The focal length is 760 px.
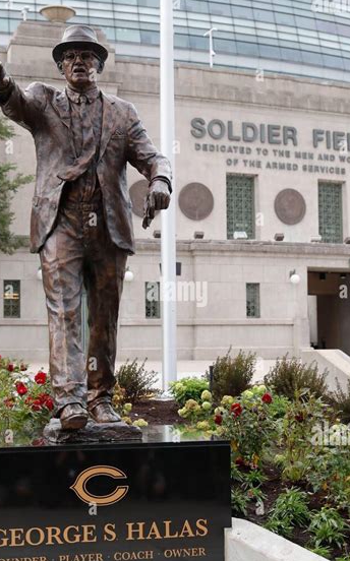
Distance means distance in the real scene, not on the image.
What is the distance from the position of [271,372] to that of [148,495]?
728cm

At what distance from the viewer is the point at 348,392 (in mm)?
11096

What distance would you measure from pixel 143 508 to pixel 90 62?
3365 mm

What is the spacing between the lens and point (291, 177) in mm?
37660

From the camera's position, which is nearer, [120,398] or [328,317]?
[120,398]

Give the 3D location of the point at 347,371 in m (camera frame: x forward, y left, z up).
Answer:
(12.77, -2.92, -1.54)

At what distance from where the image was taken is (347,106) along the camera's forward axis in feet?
129

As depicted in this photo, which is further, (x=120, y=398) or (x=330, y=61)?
(x=330, y=61)

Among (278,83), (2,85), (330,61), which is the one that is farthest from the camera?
(330,61)

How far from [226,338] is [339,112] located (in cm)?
1494

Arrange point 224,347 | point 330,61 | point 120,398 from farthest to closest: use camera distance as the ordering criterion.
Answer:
point 330,61
point 224,347
point 120,398

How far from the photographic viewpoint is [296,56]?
5573 centimetres

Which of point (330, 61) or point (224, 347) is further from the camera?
point (330, 61)

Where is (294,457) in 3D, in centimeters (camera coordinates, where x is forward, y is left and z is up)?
(668, -107, -158)

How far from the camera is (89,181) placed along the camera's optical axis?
5820 mm

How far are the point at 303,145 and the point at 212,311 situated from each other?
1159 cm

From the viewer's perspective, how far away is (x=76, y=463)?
16.7 feet

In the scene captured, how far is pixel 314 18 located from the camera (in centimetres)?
5958

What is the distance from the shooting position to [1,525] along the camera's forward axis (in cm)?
495

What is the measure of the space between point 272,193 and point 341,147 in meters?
4.70

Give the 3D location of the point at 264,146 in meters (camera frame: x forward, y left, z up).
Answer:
(37.23, -4.34, 6.51)

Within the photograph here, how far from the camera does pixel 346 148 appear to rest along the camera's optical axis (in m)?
38.8

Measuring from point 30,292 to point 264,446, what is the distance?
24.3m
